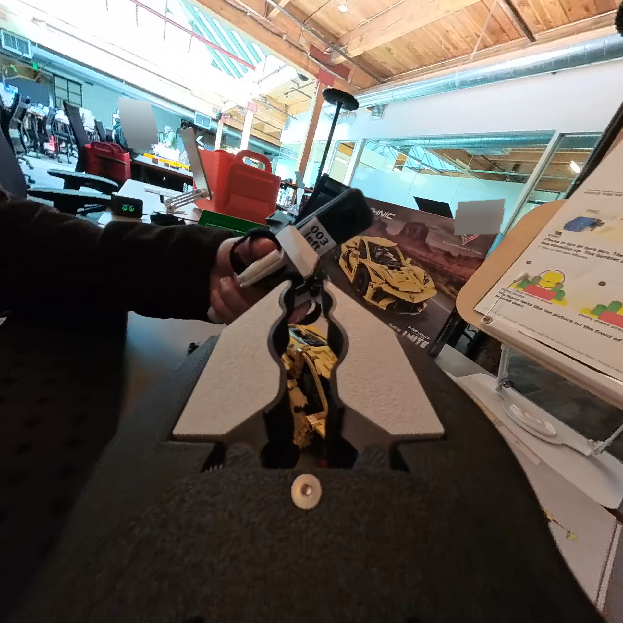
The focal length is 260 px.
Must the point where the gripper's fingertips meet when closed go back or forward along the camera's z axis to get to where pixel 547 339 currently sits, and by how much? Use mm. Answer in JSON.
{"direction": "forward", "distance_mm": 195}

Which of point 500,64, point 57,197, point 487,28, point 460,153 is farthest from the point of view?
point 460,153

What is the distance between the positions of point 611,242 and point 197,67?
6614 millimetres

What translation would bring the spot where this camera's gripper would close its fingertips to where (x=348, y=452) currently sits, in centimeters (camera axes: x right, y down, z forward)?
(3.2, 13.5, 7.0)

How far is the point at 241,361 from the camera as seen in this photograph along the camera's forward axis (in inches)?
3.30

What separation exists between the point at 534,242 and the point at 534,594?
508 mm

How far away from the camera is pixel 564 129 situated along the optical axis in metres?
2.96

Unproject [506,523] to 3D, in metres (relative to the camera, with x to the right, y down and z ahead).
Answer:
(0.036, 0.039, 0.049)

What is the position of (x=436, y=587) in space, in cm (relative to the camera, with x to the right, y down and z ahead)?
(1.9, 4.1, 3.9)

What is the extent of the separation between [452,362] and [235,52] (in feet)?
22.43

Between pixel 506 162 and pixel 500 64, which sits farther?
pixel 506 162

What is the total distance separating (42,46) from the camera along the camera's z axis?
4.03m

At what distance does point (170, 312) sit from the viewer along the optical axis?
0.30 metres

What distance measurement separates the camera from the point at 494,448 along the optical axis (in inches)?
2.38

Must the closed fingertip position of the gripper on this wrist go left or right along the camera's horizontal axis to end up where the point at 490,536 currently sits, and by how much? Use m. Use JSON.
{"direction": "right", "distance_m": 0.031}

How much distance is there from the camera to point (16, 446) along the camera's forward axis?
168 mm

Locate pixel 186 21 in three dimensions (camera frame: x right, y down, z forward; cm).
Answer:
(-203.9, -470.8, 424.9)

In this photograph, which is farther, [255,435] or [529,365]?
[529,365]

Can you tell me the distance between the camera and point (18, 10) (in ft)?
12.15

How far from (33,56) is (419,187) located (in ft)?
21.75

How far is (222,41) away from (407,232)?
6.35 meters

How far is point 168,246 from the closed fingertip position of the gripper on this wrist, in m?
0.21

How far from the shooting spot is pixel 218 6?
3738 mm

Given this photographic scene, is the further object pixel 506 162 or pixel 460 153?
pixel 460 153

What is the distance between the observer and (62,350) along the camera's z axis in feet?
0.82

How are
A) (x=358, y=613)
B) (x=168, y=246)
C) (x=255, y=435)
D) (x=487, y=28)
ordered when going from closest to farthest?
1. (x=358, y=613)
2. (x=255, y=435)
3. (x=168, y=246)
4. (x=487, y=28)

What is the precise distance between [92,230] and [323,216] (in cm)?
24.4
